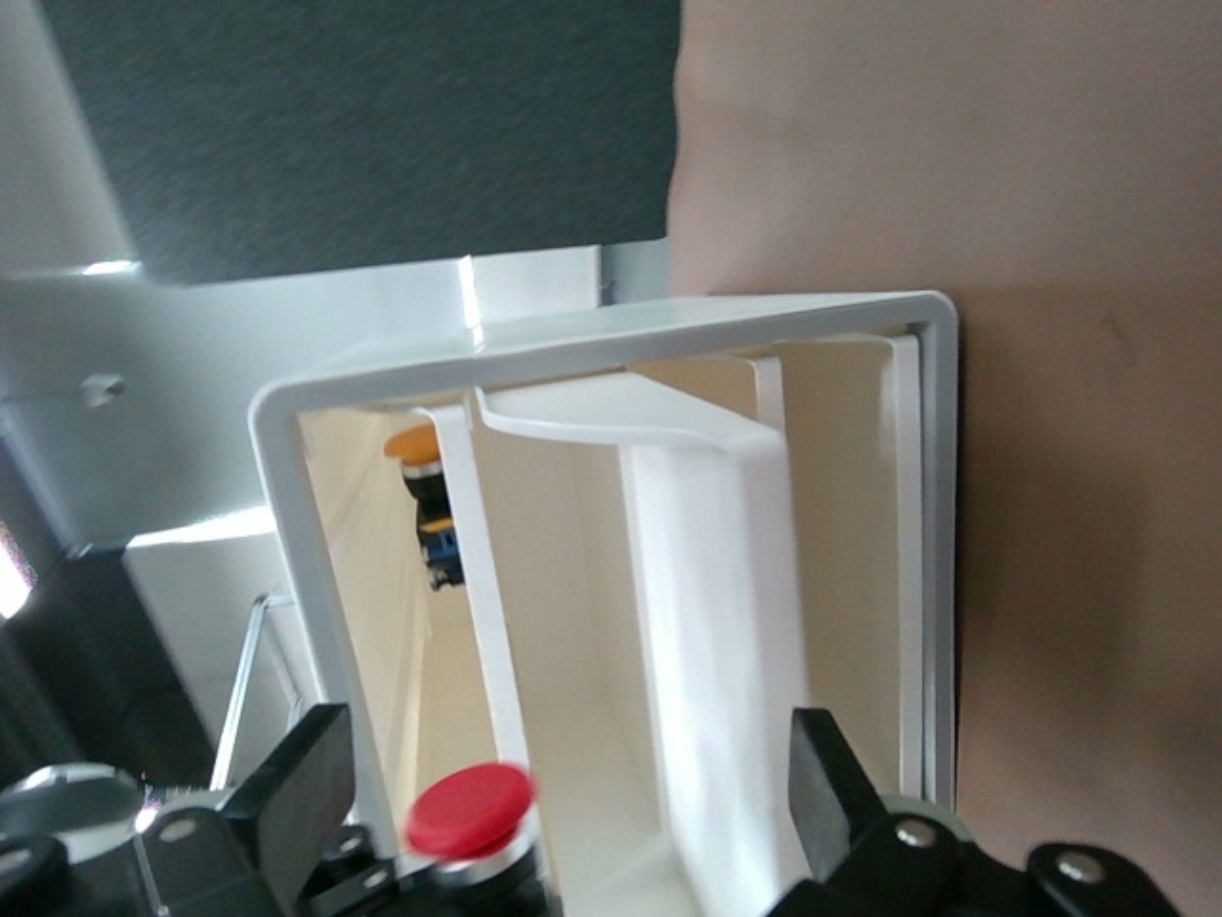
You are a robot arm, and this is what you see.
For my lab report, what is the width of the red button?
1.5 inches.

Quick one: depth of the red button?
8.8 inches.

